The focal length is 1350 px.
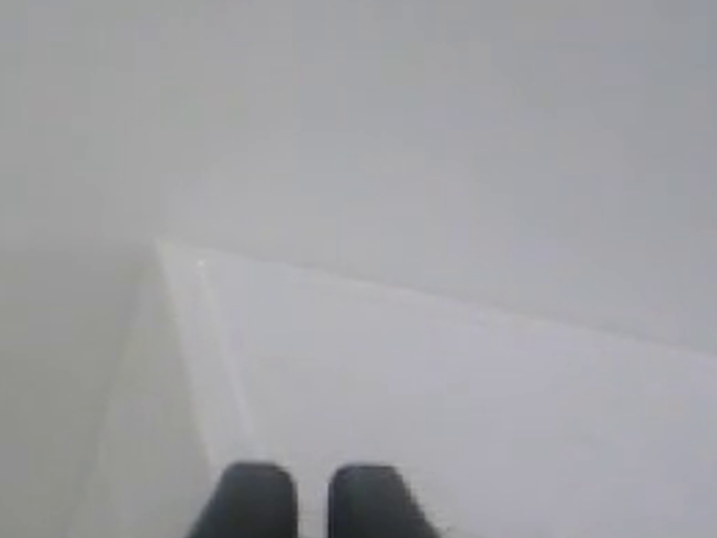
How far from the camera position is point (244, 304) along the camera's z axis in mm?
575

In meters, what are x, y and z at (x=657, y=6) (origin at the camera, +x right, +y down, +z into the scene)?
(0.134, -0.118, 0.611)

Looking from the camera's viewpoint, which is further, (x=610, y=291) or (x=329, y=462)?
(x=610, y=291)

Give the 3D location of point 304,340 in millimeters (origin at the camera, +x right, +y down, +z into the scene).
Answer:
(-22, 29, 557)

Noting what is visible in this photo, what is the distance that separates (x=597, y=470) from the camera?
51.9 cm

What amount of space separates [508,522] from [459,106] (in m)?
0.23

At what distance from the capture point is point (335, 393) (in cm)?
51.2

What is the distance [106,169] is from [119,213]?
0.070 feet

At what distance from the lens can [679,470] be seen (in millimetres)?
544

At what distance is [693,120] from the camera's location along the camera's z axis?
2.083ft

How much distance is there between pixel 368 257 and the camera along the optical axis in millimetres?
631

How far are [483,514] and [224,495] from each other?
35.5 centimetres

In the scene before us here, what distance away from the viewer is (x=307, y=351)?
1.786 ft

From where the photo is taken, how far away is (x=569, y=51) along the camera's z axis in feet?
2.01

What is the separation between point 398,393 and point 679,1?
0.23 meters

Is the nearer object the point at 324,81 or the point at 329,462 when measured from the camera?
the point at 329,462

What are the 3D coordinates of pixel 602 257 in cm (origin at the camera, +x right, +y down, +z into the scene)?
(11.7, -0.5, 65.2)

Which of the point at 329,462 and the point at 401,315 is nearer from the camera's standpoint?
the point at 329,462

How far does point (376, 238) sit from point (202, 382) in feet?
0.55

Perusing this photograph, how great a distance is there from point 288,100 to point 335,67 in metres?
0.03

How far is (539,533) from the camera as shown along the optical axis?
450mm
